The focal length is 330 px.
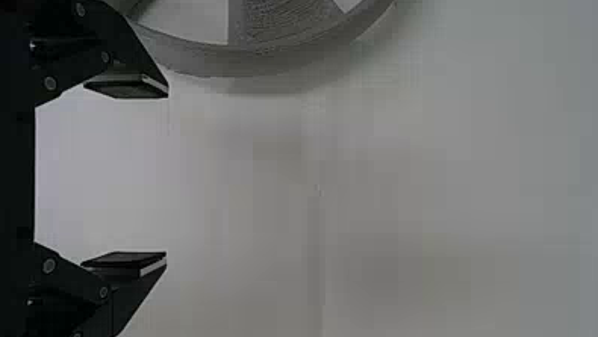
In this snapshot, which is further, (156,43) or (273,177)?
(273,177)

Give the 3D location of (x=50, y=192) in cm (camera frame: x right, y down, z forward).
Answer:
(-18.5, 1.8, 24.6)

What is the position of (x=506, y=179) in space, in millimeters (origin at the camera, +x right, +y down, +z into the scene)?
(182, 9, 279)

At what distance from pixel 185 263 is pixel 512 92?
310 millimetres

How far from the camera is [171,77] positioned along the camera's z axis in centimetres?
25.6

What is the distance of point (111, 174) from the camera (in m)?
0.25

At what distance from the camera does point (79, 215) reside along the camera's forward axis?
0.812 feet

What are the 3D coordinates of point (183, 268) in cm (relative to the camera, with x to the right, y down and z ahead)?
(-8.9, 7.8, 25.3)

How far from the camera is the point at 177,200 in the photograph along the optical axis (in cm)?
25.4

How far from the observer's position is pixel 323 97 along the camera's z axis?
26.6 centimetres

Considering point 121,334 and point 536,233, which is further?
point 536,233

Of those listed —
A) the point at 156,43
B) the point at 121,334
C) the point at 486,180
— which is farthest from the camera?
the point at 486,180

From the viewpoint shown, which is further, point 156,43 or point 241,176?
point 241,176

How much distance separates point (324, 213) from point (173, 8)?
19.8 cm

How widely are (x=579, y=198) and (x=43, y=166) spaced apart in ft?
1.47

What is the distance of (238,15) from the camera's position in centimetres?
24.2

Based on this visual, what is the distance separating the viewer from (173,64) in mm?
218

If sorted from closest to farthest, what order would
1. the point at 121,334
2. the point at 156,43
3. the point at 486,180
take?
the point at 156,43 < the point at 121,334 < the point at 486,180

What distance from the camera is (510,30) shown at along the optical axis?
0.28 metres

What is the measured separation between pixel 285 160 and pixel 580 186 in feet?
0.88

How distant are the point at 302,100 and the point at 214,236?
12.8cm

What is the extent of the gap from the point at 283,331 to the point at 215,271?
0.242ft

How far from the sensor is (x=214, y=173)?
25.7 centimetres
